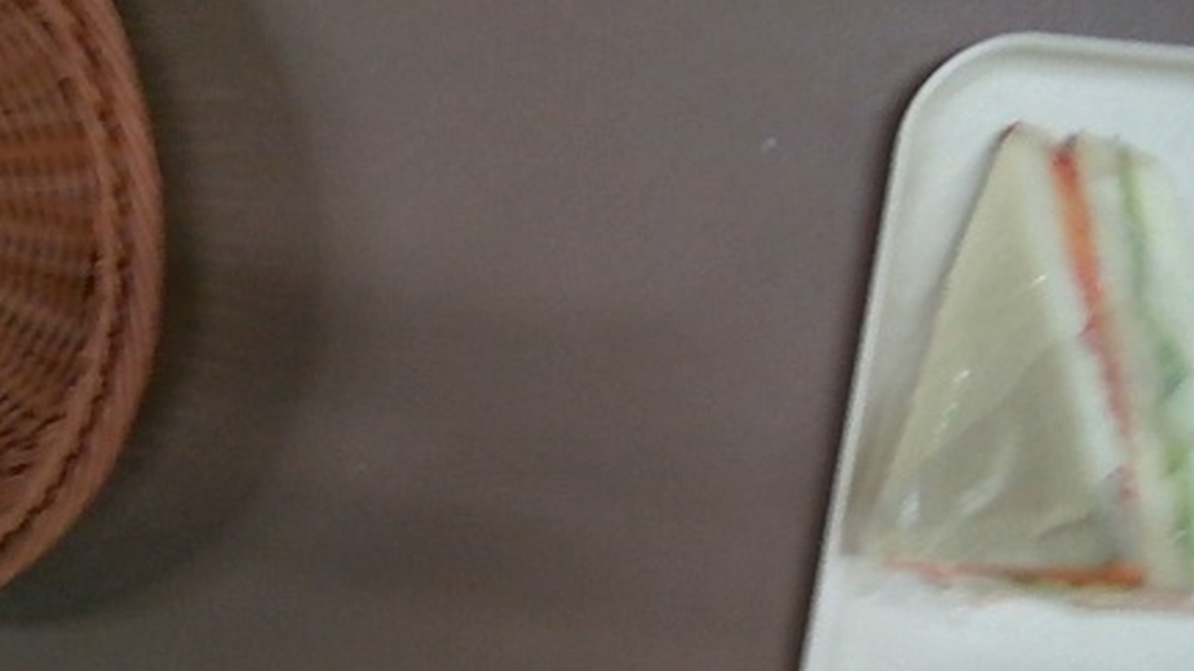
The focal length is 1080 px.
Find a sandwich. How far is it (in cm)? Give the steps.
Location: (1051, 459)
Edge pixels: (1043, 587), (1095, 137)
Apparent span = √((1095 − 1043)² + (587 − 137)²) = 453 px
True span ≈ 13.9 cm
Depth = focal length × true span ÷ apparent span = 1080 × 13.9 ÷ 453 = 33.1 cm
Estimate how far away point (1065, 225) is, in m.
0.324
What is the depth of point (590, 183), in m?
0.348
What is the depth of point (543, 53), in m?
0.340
